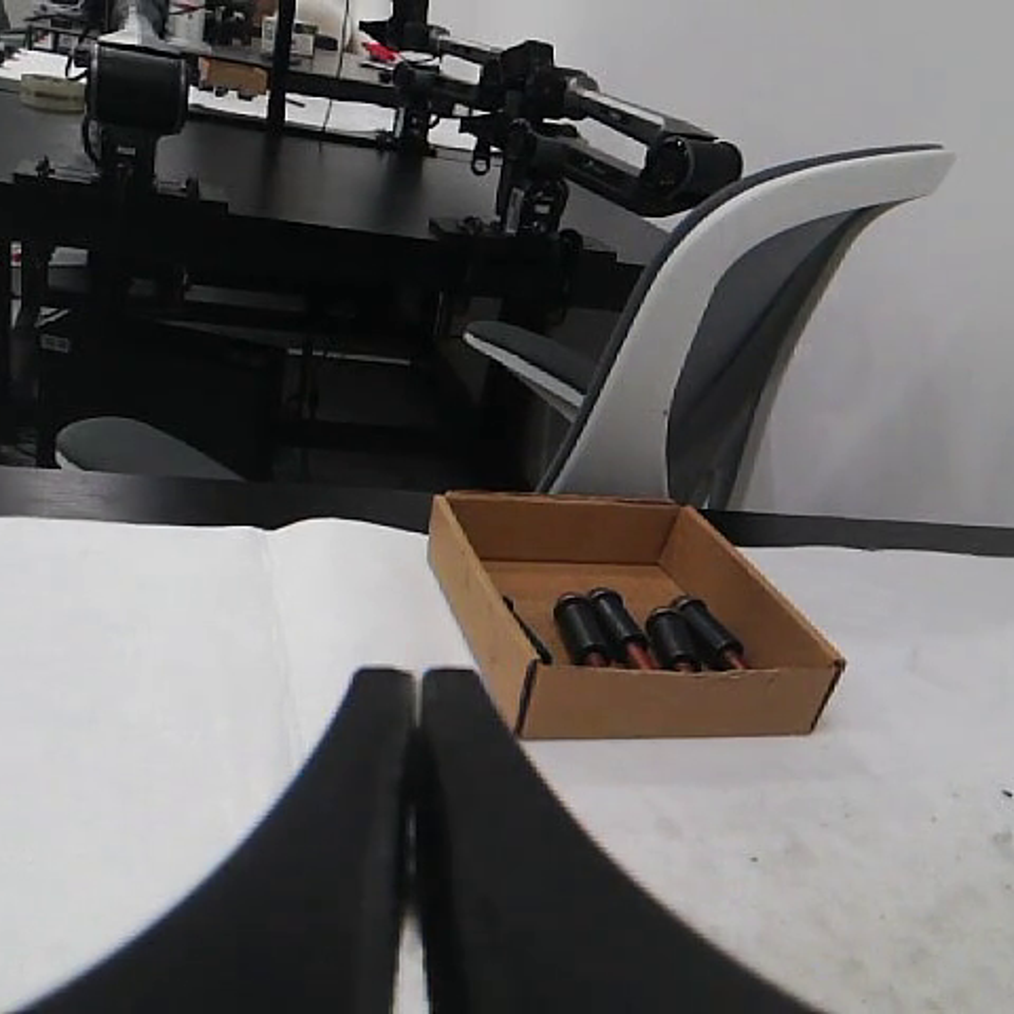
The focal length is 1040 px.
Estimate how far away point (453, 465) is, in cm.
219.4
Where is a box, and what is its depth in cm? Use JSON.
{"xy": [529, 550], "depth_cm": 58.6}
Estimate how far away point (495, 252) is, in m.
1.326
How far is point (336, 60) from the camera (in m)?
2.099
